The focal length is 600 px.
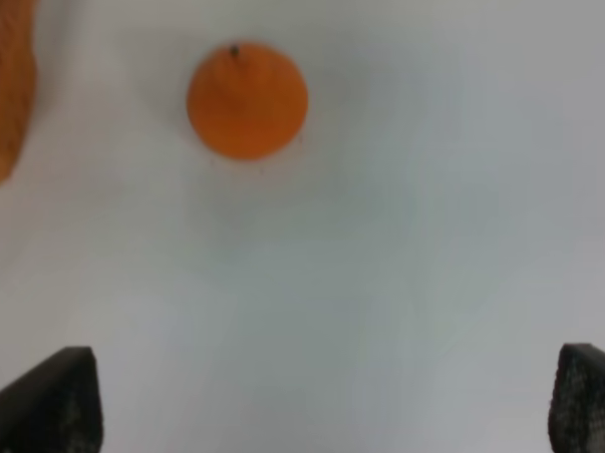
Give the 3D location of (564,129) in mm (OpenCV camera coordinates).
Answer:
(191, -70, 445)

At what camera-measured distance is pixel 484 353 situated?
1.272ft

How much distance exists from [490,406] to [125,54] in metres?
0.376

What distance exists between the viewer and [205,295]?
411 millimetres

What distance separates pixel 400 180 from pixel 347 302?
0.323 ft

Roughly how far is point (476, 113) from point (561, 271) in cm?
13.1

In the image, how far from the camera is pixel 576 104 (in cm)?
45.3

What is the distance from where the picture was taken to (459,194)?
430 millimetres

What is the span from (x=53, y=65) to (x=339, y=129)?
23.6 cm

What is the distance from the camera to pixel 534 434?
36.9cm

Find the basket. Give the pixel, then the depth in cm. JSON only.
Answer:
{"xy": [5, 82], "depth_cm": 39.6}

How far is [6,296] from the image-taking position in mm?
417

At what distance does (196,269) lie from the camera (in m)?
0.418

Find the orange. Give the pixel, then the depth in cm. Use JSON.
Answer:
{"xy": [248, 99], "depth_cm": 39.1}

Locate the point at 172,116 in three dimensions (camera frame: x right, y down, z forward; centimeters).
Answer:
(-10.0, -8.4, 46.6)

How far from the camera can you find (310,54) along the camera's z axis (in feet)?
1.578
